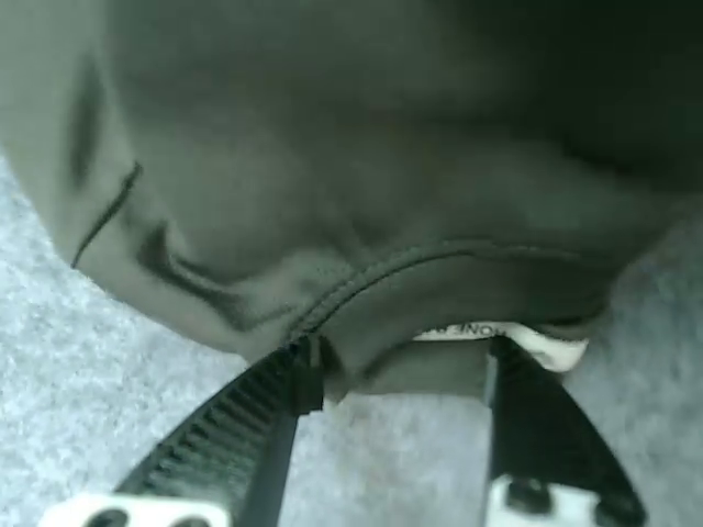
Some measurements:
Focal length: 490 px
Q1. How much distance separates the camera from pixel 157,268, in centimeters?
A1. Around 12.0 cm.

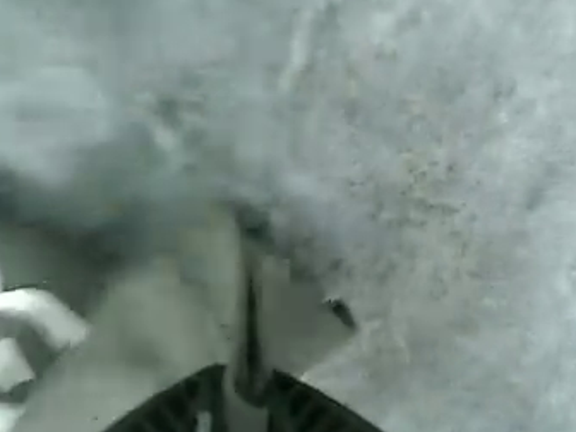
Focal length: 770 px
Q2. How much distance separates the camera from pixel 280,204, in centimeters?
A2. Around 17.7 cm.

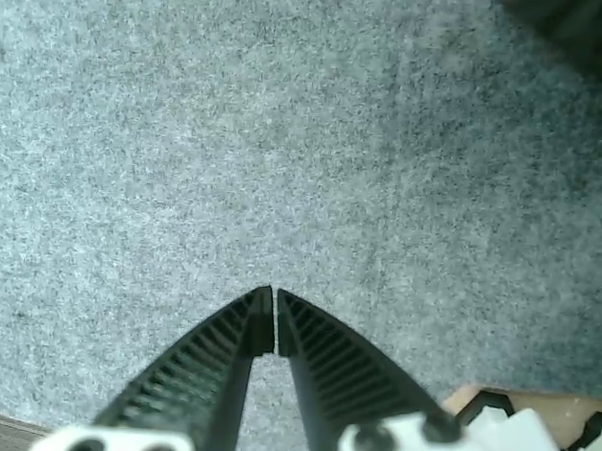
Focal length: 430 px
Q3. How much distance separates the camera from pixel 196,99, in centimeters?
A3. Around 23.2 cm.

